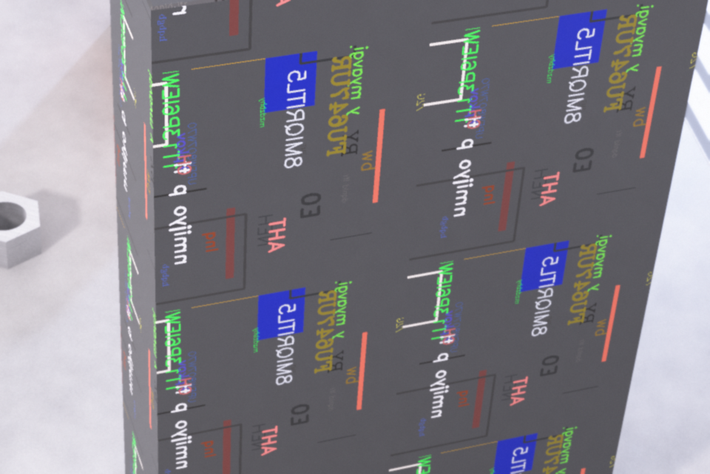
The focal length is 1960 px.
> Next, the distance between the surface at (114, 416) and the surface at (663, 398). Reply in plain English.
roughly 0.241 m
> I want to know how far the surface at (492, 61) is from the camera. Reply in plain English.
Roughly 0.625 m.
> Give me the range from the camera to the surface at (294, 442). Reply in plain English.
Around 0.712 m.
> Would the surface at (470, 327) be farther from the viewpoint than the surface at (663, 398)?
No
> More than 0.9 m between the camera and the surface at (521, 393)?
No
> What is the distance between the camera and the surface at (114, 416)? Reply in plain English.
0.839 m, roughly.
